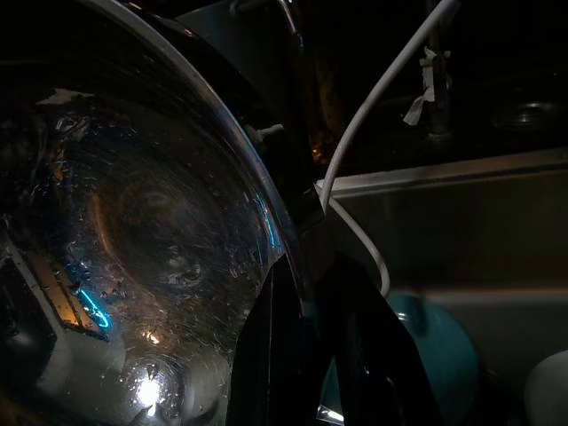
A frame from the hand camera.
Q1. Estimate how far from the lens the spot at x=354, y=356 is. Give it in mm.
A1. 67

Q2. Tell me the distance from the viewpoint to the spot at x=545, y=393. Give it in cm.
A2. 36.3

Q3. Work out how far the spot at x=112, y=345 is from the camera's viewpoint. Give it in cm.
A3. 14.8

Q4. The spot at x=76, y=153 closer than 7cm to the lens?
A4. No

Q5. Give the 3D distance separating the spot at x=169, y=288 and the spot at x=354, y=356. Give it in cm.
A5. 8.7

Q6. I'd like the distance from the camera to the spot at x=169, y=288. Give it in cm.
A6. 13.3

